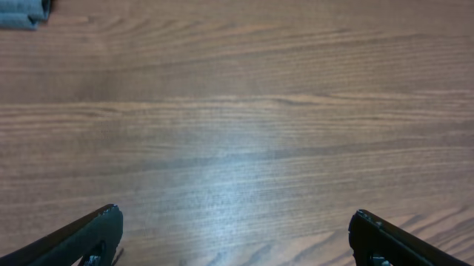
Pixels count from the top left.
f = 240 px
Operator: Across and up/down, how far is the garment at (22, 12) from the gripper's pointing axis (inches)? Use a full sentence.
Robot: The alignment correction needed for the garment at (22, 12) in the gripper frame is 9.0 inches left and 3.0 inches up.
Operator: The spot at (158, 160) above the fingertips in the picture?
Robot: Yes.
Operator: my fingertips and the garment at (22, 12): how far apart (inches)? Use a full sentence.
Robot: The separation between the fingertips and the garment at (22, 12) measures 12.7 inches.
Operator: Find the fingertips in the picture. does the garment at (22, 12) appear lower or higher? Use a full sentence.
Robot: In the picture, the garment at (22, 12) appears higher than the fingertips.
